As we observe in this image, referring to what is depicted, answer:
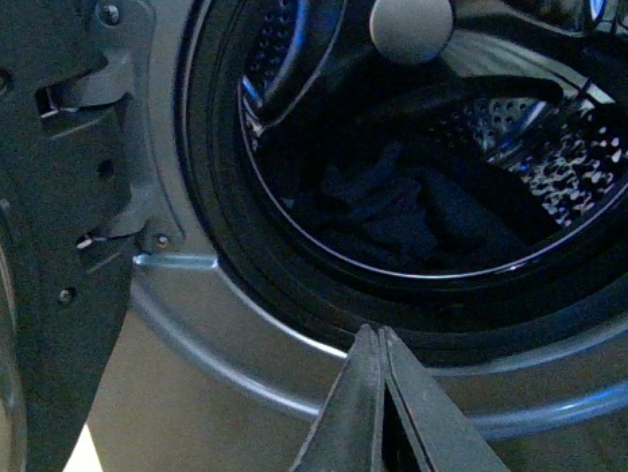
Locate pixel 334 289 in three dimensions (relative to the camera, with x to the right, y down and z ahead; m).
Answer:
(0.017, 0.044, 0.448)

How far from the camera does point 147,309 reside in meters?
0.40

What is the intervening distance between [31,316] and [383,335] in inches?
9.87

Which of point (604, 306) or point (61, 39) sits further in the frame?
point (604, 306)

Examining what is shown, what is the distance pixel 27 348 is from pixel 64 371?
0.121 ft

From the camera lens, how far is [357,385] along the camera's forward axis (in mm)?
80

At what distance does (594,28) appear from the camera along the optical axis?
0.72 meters

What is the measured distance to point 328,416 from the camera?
7.4cm

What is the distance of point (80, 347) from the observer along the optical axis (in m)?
0.33

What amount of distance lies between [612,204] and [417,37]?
39.7 cm

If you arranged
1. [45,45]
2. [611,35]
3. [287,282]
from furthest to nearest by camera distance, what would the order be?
[611,35] → [287,282] → [45,45]

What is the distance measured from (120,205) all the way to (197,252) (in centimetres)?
7.5

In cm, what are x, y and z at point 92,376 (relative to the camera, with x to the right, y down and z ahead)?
(-14.4, 9.2, 34.8)

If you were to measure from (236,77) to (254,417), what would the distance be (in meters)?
0.30

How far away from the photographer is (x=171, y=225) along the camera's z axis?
372 mm

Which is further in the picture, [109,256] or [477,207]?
[477,207]

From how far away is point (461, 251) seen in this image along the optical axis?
543mm

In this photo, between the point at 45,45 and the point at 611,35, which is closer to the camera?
the point at 45,45

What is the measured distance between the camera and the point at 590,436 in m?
0.48

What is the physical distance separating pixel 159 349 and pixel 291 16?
19.15 inches

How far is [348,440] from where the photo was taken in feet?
0.23

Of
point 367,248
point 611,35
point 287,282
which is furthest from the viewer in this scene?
point 611,35

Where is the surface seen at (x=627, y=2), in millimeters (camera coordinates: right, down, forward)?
(388, -290, 663)
